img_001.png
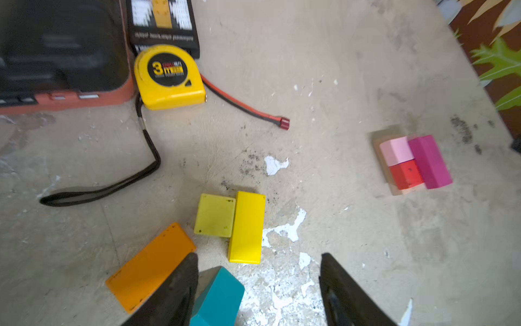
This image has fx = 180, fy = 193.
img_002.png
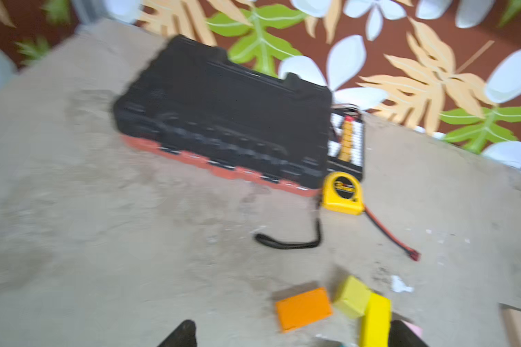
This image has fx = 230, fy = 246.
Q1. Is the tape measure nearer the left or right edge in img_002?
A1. right

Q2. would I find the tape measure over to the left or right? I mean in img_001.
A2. left

